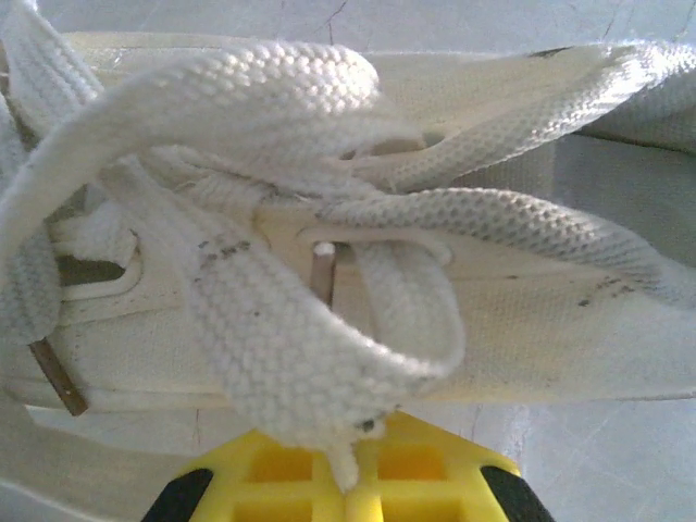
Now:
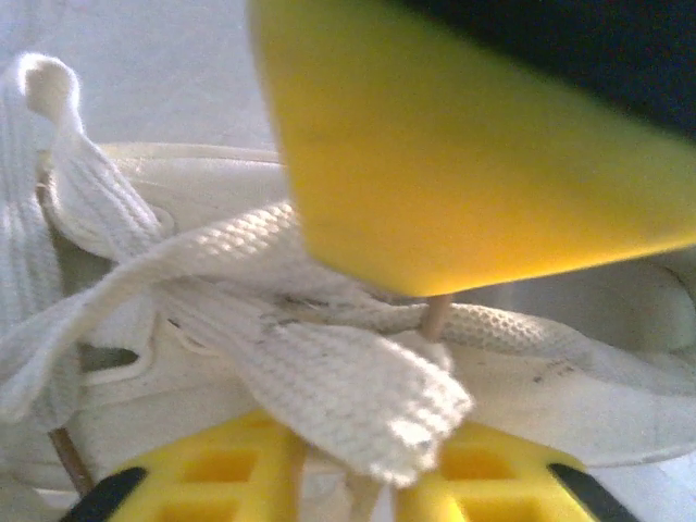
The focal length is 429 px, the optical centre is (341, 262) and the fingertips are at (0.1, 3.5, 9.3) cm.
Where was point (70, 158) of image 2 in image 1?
[17, 36]
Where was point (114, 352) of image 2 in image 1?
[100, 266]
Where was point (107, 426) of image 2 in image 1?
[92, 344]
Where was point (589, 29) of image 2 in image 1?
out of view
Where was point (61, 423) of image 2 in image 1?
[42, 336]
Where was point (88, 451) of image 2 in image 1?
[74, 369]
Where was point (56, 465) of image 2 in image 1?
[42, 382]
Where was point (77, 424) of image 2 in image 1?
[61, 340]
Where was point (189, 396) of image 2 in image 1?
[180, 315]
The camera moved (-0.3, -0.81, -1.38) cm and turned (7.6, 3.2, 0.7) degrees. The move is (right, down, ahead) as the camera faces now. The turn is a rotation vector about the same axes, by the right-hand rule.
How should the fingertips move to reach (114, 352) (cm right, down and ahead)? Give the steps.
Same point in image 1: (100, 266)
Lens distortion: small
With the camera's turn undone = (100, 266) rotated by (-7.6, -3.2, -0.7) degrees = (65, 328)
Parallax in x = 65 - 114 = -49 px
Pixels from centre = 65 - 341 = -276 px
Depth = (focal length * move right - pixels from centre * move ahead) / parallax = (429 * (-0.3) - (-276) * (-1.38)) / (-49) = (-128.7 - 380.88) / (-49) = -509.58 / (-49) = 10.4 cm
Right of the camera = (x - centre x) * depth / focal length = (114 - 341) * 10.4 / 429 = -5.5 cm
Down from the camera = (y - centre y) * depth / focal length = (352 - 262) * 10.4 / 429 = 2.2 cm
Offset = (right, down, depth) - fingertips = (-5.5, 2.2, 10.4) - (0.1, 3.5, 9.3) = (-5.6, -1.3, 1.1) cm
Between the fingers? no
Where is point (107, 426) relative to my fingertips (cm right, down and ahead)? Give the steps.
Same point in image 1: (92, 344)
Lens distortion: small
With the camera's turn undone = (92, 344) rotated by (-7.6, -3.2, -0.7) degrees = (50, 413)
Parallax in x = 50 - 107 = -57 px
Pixels from centre = 50 - 341 = -291 px
Depth = (focal length * move right - pixels from centre * move ahead) / parallax = (429 * (-0.3) - (-291) * (-1.38)) / (-57) = (-128.7 - 401.58) / (-57) = -530.28 / (-57) = 9.3 cm
Right of the camera = (x - centre x) * depth / focal length = (107 - 341) * 9.3 / 429 = -5.1 cm
Down from the camera = (y - centre y) * depth / focal length = (426 - 262) * 9.3 / 429 = 3.6 cm
Offset = (right, down, depth) - fingertips = (-5.1, 3.6, 9.3) - (0.1, 3.5, 9.3) = (-5.2, 0.1, 0.0) cm
Between the fingers? no
